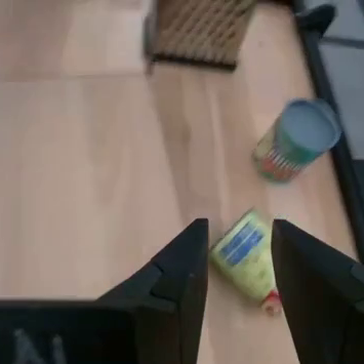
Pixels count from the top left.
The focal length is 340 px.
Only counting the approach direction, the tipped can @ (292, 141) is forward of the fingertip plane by 23 cm.
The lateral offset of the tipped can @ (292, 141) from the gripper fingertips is 7 cm right.
